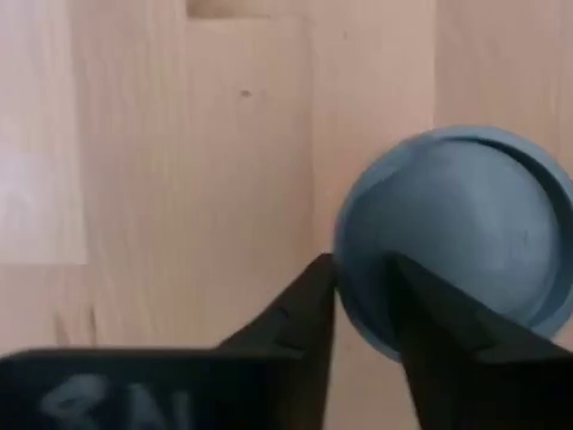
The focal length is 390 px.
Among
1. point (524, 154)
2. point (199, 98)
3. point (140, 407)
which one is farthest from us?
point (199, 98)

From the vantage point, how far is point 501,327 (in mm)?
63

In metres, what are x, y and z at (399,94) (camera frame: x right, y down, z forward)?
(0.042, -0.045, 0.140)

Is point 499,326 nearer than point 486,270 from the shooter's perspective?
Yes

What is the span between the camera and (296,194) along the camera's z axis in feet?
0.493

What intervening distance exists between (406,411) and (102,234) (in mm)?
144

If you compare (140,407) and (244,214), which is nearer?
(140,407)

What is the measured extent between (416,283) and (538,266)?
3.5cm

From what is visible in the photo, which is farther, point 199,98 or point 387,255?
point 199,98

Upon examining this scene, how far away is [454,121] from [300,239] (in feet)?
0.242

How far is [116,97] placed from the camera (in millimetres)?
155

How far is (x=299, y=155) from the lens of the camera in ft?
0.486

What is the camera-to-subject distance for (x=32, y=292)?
0.555 ft

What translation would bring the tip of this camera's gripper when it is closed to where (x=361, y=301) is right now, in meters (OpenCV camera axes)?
(-0.003, 0.003, -0.012)

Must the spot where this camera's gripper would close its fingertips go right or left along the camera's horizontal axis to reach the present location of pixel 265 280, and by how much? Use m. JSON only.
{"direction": "left", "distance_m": 0.029}

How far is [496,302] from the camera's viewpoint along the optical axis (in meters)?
0.092

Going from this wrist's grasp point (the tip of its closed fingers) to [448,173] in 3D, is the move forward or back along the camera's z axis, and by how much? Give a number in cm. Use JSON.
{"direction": "back", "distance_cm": 1.8}

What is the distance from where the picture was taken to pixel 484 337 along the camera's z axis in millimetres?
60

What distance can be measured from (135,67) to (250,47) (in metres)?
0.045

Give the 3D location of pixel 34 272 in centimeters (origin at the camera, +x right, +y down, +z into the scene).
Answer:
(-10.3, 2.4, 16.8)

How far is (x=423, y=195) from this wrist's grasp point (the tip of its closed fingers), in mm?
31

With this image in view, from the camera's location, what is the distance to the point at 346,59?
141 mm

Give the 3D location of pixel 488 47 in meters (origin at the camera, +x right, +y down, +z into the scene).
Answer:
(0.074, -0.061, 0.134)

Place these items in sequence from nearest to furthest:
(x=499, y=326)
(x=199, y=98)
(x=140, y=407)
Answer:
(x=140, y=407) → (x=499, y=326) → (x=199, y=98)

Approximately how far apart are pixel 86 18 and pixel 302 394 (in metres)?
0.158

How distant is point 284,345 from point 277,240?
94 millimetres

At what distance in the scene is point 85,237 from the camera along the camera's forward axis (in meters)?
0.163
